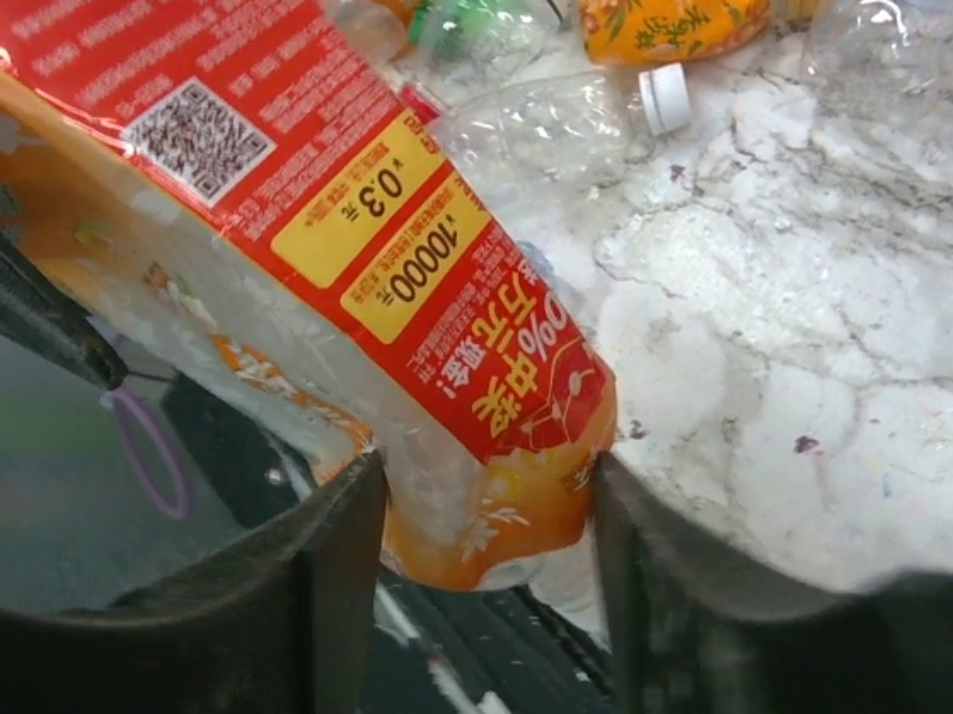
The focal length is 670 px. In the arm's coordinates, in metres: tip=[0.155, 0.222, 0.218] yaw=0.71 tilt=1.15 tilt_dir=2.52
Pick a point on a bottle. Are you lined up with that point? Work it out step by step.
Bottle: at (892, 31)
Spot straight below the gripper: (490, 463)
Offset right in the picture ≈ 0.107 m
Offset up in the picture ≈ 0.206 m
Picture right, in the arm's axes = (cos(yaw), sin(yaw)) = (cos(0.71), sin(0.71)) = (0.758, 0.652)
Picture up, in the arm's axes = (-sin(yaw), cos(yaw)) = (-0.652, 0.758)
Move = offset right × picture right + offset up × picture up = 0.107 × (0.758, 0.652) + 0.206 × (-0.652, 0.758) = (-0.053, 0.226) m
Target = tip + move = (0.155, 0.222) + (-0.053, 0.226) = (0.102, 0.448) m
Length of the move = √((-0.053)² + 0.226²) = 0.232 m
Lined up (within 0.02 m)? 0.232 ≥ 0.02, so no
